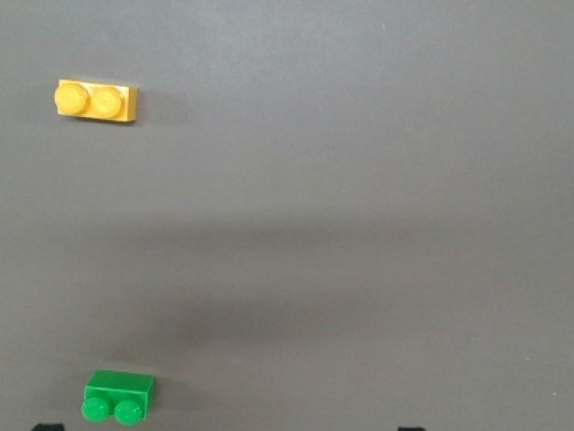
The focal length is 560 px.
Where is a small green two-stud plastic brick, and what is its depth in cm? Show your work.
Position in the image: (122, 394)
Edges: (84, 394), (150, 401)
Size in pixels = √((150 - 84)² + (401 - 394)²) = 66 px
Real size ≈ 6.6 cm
Distance = focal length · real size / size in pixels = 560 · 6.6 / 66 = 56.0 cm
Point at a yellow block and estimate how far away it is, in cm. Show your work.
Position in the image: (86, 100)
Edges: (54, 97), (136, 105)
Size in pixels = √((136 - 54)² + (105 - 97)²) = 82 px
Real size ≈ 7.0 cm
Distance = focal length · real size / size in pixels = 560 · 7.0 / 82 = 47.8 cm
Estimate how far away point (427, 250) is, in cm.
57.3
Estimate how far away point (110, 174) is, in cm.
54.7
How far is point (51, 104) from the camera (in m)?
0.532
